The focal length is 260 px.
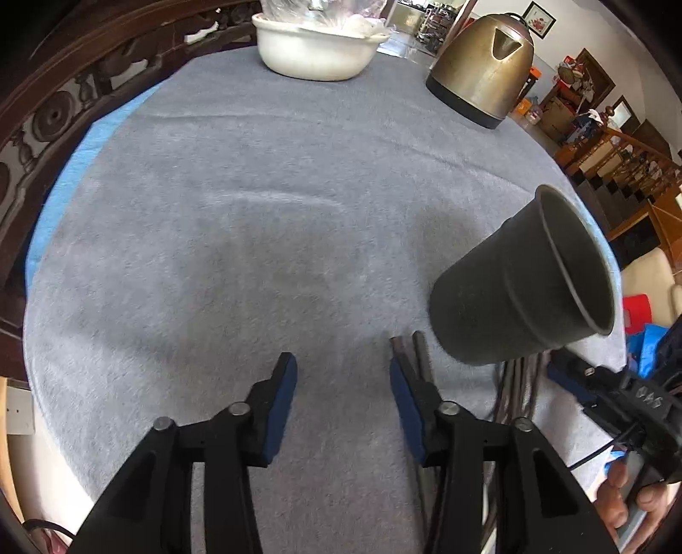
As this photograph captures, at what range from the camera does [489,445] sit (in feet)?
0.207

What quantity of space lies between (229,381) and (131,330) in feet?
0.220

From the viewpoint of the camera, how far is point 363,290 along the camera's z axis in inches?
6.18

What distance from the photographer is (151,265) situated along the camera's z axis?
129 mm

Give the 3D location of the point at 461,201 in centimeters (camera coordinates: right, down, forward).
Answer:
(11.5, -8.6, 21.5)

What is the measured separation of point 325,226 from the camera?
0.167 metres

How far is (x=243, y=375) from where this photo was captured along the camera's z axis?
0.123 m

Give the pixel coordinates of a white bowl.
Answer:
[315,51]

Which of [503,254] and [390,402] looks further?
[390,402]

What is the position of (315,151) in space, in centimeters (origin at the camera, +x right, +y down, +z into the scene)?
(-1.9, -11.7, 19.1)

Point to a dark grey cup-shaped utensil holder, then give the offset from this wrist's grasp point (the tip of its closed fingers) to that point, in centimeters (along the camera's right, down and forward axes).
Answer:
(519, 290), offset (8.1, -3.6, -3.4)

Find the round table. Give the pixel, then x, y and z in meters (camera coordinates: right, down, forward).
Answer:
(255,191), at (-0.058, -0.070, 0.163)

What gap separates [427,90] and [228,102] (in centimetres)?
32.3

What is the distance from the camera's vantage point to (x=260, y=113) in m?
0.196

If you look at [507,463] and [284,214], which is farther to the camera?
[284,214]

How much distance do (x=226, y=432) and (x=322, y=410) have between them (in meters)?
0.069

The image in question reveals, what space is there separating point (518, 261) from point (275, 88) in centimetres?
29.2

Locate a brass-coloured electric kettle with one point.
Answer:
(481, 68)

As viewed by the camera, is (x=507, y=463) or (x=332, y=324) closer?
(x=507, y=463)

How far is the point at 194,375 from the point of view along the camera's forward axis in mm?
116

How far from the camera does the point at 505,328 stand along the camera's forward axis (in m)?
0.112
